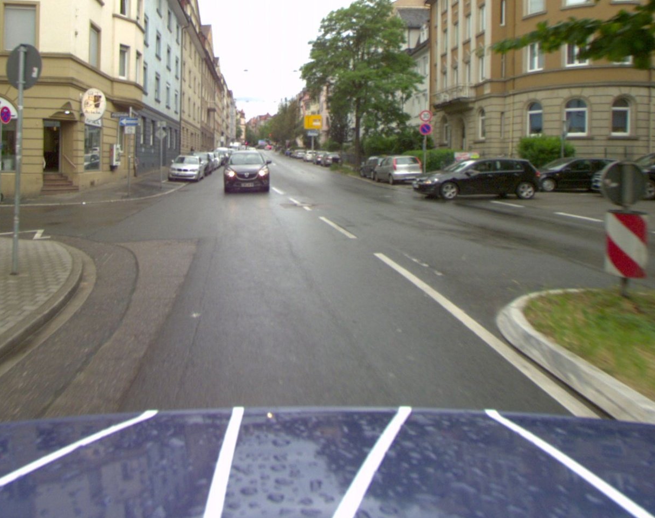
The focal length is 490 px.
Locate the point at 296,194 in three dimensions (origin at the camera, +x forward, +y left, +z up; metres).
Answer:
(19.22, 1.35, 2.54)

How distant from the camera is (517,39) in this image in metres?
29.0

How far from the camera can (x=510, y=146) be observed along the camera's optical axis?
3079 centimetres

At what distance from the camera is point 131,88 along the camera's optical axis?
22.4 metres

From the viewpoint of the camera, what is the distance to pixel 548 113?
28.0 m

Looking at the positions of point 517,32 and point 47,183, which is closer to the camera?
point 47,183

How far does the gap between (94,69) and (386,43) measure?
63.7 ft

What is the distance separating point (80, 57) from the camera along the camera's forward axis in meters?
16.9

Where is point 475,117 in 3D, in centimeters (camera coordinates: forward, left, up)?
(3307, -928, 932)

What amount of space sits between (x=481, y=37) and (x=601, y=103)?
8543 mm

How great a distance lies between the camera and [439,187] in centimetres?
1776

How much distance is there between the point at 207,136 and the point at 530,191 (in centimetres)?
5681

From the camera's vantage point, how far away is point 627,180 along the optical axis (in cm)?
1846

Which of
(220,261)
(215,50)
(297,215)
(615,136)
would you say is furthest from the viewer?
(215,50)

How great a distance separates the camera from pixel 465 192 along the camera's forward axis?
17.8m

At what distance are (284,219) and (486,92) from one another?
23.7 metres

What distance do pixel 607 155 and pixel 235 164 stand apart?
19019 mm

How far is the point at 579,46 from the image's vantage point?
4.21 meters

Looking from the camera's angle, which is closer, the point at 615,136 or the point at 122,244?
the point at 122,244

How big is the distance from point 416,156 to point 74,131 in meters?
20.6

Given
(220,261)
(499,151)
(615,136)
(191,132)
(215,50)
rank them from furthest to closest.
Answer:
1. (215,50)
2. (191,132)
3. (499,151)
4. (615,136)
5. (220,261)

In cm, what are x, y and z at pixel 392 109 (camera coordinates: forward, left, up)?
(3446, -430, 1050)

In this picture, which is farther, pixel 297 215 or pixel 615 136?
pixel 615 136
